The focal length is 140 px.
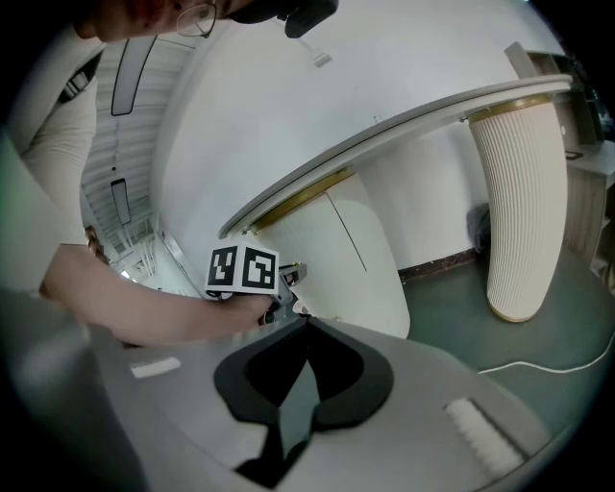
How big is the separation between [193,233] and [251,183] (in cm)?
127.5

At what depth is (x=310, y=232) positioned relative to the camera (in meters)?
0.322

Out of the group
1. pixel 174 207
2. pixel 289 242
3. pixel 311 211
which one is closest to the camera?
pixel 311 211

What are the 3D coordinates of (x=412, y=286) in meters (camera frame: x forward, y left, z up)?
(0.709, -0.617, -0.243)

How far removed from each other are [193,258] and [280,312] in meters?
2.462

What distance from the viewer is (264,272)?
20.2 centimetres

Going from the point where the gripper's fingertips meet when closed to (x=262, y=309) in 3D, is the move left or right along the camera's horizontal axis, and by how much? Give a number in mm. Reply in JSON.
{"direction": "left", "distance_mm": 57}

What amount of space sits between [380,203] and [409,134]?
0.557 m

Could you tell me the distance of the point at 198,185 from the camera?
1137mm

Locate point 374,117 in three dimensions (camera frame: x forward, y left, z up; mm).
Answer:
(495, -310, 578)

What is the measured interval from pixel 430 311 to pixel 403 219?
0.488 m

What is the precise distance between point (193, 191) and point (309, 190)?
153.6 cm

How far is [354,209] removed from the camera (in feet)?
1.090

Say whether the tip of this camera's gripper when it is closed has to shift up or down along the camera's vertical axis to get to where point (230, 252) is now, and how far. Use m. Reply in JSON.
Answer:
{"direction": "up", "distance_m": 0.043}

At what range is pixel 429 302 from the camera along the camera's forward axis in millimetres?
583

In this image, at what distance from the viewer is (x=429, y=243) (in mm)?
657

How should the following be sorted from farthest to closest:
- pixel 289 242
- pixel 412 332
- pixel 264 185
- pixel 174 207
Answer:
pixel 174 207
pixel 264 185
pixel 412 332
pixel 289 242

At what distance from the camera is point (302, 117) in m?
0.607

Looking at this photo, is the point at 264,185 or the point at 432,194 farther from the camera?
the point at 264,185

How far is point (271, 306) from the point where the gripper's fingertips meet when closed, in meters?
0.124

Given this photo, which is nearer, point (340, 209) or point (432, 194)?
point (340, 209)

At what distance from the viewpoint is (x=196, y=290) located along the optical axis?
9.291ft

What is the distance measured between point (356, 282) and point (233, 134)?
1.123 meters

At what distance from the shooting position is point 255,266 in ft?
0.632

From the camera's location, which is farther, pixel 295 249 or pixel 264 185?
pixel 264 185

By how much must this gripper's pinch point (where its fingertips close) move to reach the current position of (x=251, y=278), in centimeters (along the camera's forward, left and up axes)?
(7.6, 6.6, 0.9)

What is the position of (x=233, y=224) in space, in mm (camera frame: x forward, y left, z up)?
(260, 138, 39)
